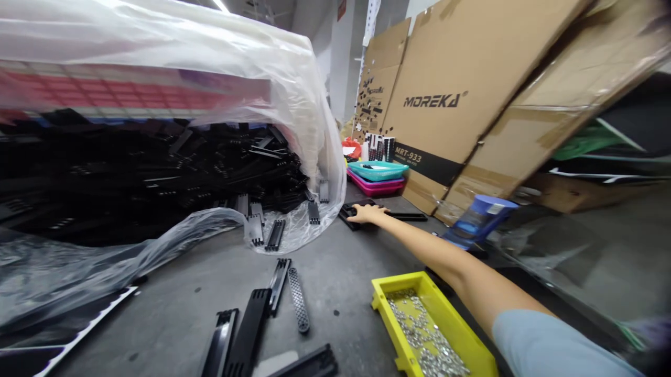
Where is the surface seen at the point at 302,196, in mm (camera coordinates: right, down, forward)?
(-112, 37, 684)

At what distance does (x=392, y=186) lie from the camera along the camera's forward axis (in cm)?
72.1

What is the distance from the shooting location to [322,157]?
0.687 m

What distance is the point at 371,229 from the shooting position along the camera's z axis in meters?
0.545

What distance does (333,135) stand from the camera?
1.689ft

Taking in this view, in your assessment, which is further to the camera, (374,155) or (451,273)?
(374,155)

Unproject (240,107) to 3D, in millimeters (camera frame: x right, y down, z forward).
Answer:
(-310, -380, 581)

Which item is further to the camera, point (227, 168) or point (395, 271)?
point (227, 168)

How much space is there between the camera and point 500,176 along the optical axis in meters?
0.400

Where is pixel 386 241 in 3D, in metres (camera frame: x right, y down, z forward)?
(0.173, 0.208, 0.506)

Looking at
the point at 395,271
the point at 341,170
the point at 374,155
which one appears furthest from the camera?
the point at 374,155

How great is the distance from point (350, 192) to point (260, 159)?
1.413 feet

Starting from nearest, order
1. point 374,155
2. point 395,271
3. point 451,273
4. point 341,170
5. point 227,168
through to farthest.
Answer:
point 451,273, point 395,271, point 341,170, point 227,168, point 374,155

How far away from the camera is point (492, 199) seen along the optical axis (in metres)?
0.369

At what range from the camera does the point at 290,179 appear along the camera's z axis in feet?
2.022

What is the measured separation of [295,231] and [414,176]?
523 millimetres

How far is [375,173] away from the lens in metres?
0.664

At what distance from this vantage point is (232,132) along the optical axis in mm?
735

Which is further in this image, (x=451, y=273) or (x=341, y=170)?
(x=341, y=170)

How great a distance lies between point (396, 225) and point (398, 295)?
0.609 ft

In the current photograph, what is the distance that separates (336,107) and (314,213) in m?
1.849

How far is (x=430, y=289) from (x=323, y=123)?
616mm

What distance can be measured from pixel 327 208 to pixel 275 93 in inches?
20.17
